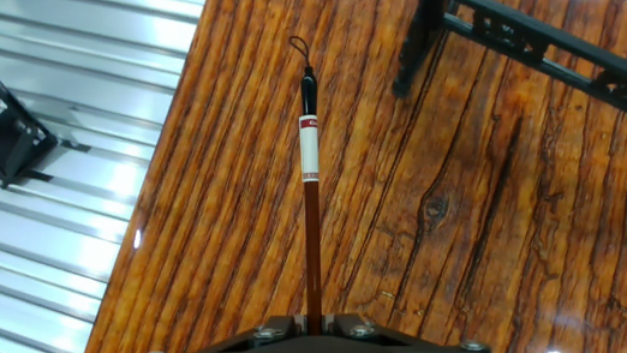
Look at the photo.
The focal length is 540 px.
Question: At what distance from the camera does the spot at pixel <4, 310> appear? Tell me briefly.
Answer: Depth: 54.6 centimeters.

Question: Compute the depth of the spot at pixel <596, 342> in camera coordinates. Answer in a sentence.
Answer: It's roughly 46.1 centimeters from the lens.

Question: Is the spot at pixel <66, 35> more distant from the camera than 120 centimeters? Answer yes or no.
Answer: no

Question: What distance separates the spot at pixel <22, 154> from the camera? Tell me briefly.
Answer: Somewhere near 55.4 centimeters.

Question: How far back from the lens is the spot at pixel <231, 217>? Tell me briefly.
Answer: Depth: 53.0 centimeters.

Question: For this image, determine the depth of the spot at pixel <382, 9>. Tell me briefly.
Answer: Approximately 55.1 centimeters.

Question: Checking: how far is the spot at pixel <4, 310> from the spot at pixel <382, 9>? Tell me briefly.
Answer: Roughly 48.6 centimeters.

